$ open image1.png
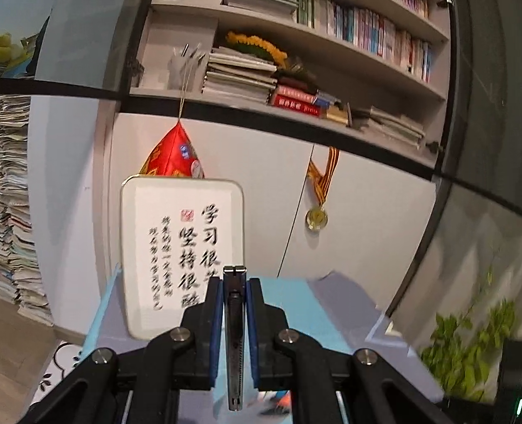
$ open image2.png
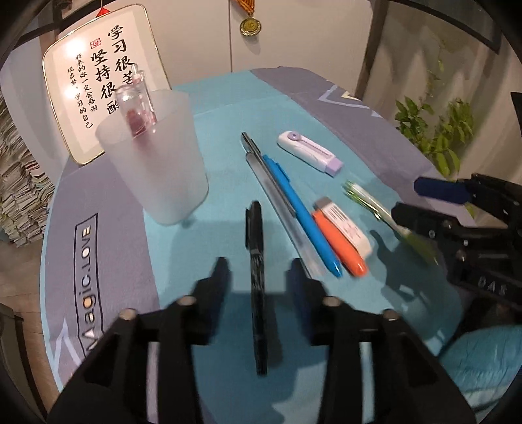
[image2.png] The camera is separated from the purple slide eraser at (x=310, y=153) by 20.2 cm.
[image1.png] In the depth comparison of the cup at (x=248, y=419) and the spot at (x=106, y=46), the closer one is the cup at (x=248, y=419).
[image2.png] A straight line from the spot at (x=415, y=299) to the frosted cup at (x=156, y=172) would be 23.4 cm long.
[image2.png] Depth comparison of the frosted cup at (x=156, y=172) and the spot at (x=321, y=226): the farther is the spot at (x=321, y=226).
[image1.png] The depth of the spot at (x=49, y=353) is 58.7 cm.
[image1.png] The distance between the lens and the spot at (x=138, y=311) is 31.3 cm.
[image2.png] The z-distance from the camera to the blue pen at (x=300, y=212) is 16.8 cm.
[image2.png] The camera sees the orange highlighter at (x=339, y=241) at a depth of 15.0 cm.
